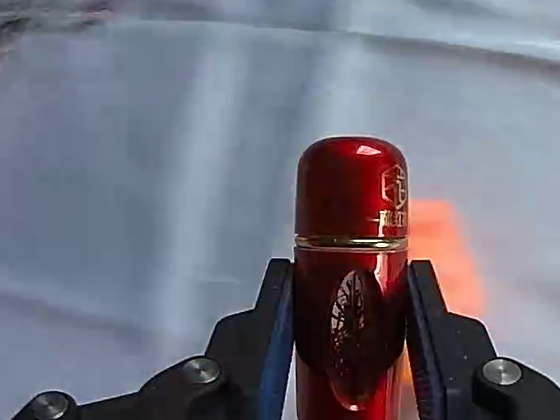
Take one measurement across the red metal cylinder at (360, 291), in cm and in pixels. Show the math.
Real span ≈ 2.3 cm
Edge pixels: (293, 290), (405, 292)
Span in the image = √((405 - 293)² + (292 - 290)²) = 112 px
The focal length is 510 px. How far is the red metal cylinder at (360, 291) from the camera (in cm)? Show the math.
Distance = focal length × real span / span in the image = 510 × 2.3 / 112 = 10.5 cm
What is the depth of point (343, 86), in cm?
21.9
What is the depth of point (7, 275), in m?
0.188
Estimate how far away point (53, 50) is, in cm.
23.7
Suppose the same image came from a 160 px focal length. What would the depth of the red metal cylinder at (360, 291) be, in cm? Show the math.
Distance = focal length × real span / span in the image = 160 × 2.3 / 112 = 3.3 cm
